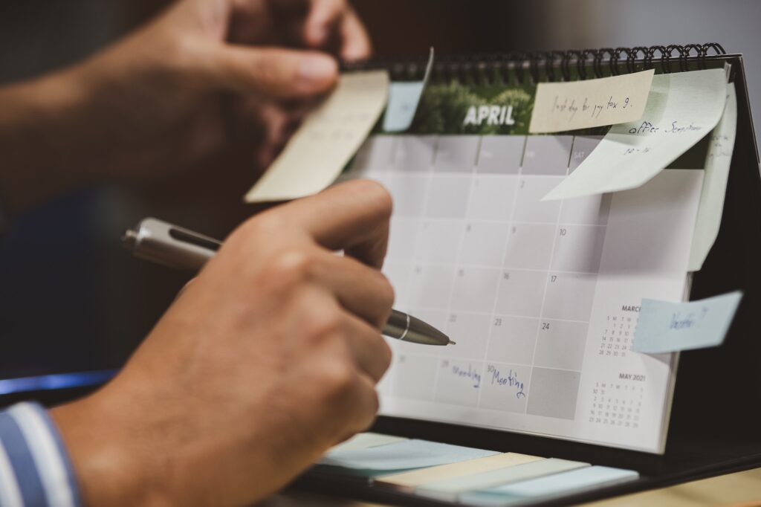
Would you say the calendar page is wider than 42cm? Return a boolean.
Answer: false
Can you tell whether the silver pen located at [203, 248] is broader than 3cm? Return a boolean.
Answer: false
Whats the length of the blue sticky note located at [549, 486]
Answer: Around 6.4cm, longest side.
I'm trying to figure out if the calendar page or the blue sticky note located at [549, 486] is closer to the camera. Which?
Answer: the blue sticky note
The folded paper note located at [715, 182] vs the silver pen located at [203, 248]: which is larger in real life?
Answer: The silver pen.
The folded paper note located at [715, 182] and the silver pen located at [203, 248]: distance?
Answer: approx 20.9cm
